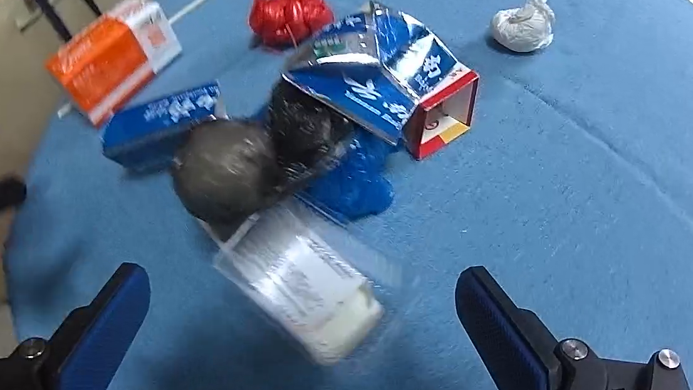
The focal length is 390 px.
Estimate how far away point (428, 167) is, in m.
0.243
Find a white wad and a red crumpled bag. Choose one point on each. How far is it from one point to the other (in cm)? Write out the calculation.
White wad: at (522, 24), depth ≈ 27.0 cm
Red crumpled bag: at (291, 14), depth ≈ 34.4 cm
Gap across the image ≈ 19.6 cm
Depth gap = 34.4 - 27.0 = 7.4 cm
Distance = √(gap across the image² + depth gap²) = √(19.6² + 7.4²) = 21.0 cm
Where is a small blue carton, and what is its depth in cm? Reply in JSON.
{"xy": [159, 124], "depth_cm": 25.4}
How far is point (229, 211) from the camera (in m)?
0.162
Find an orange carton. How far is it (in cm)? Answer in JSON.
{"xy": [115, 58], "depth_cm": 35.1}
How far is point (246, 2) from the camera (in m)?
0.461
